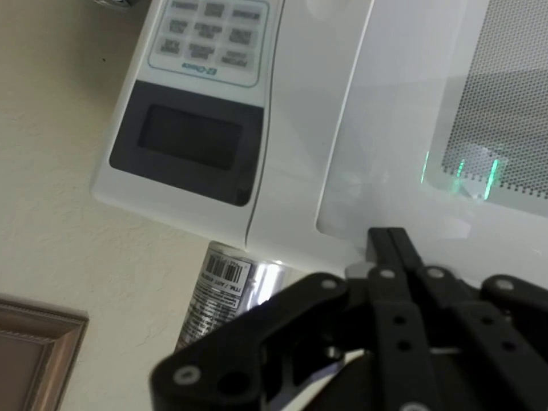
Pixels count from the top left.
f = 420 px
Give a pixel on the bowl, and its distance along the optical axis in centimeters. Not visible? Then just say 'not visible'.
not visible
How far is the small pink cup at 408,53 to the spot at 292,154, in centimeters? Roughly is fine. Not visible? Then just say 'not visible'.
not visible
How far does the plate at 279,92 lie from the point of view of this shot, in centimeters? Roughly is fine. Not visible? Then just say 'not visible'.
not visible
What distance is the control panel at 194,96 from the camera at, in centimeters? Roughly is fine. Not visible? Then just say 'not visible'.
20 centimetres.
